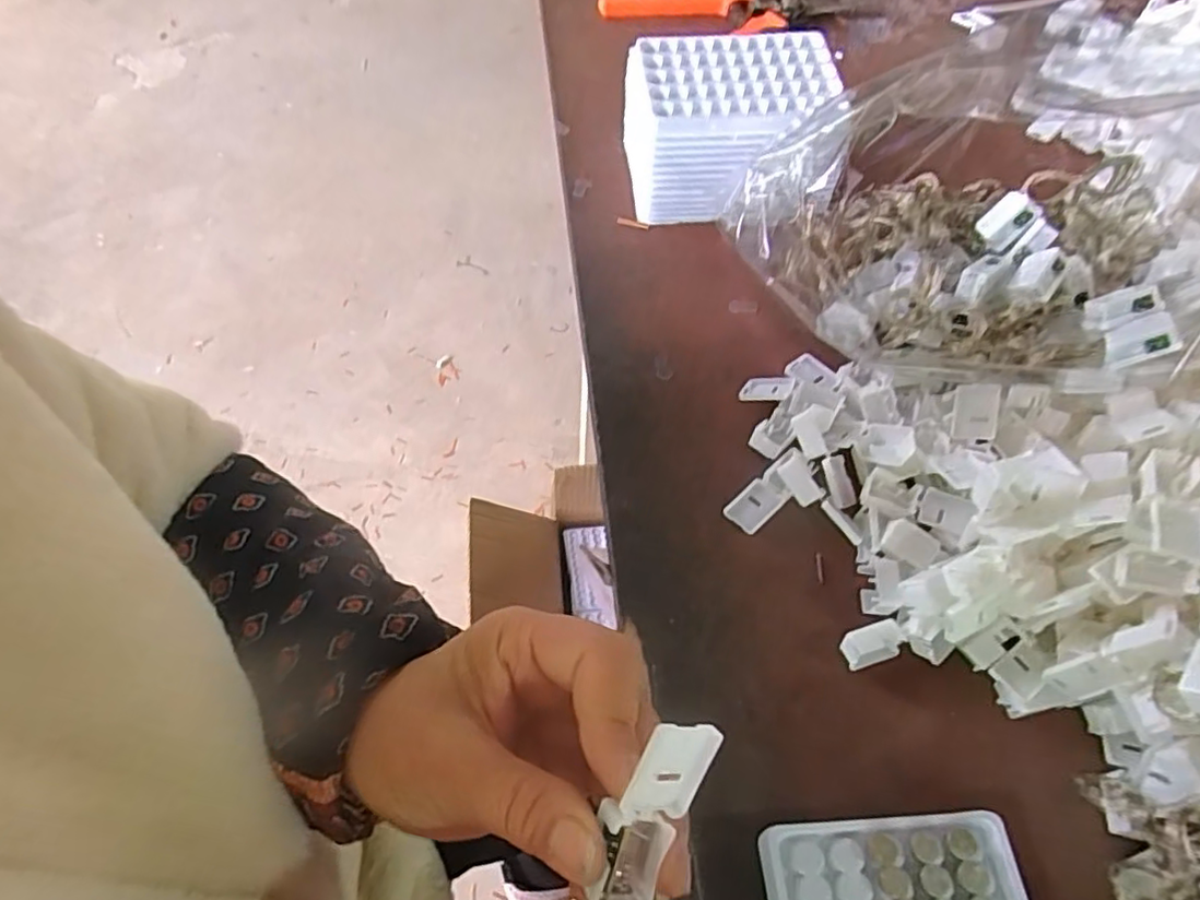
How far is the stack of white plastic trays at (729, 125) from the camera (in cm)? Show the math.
Endpoints: (624, 91), (842, 91)
True size ~ 14.5 cm
Size in pixels = 842 - 624 = 218 px
Focal length ~ 680 px
Distance from the camera = focal length * true size / size in pixels = 680 * 14.5 / 218 = 45.2 cm
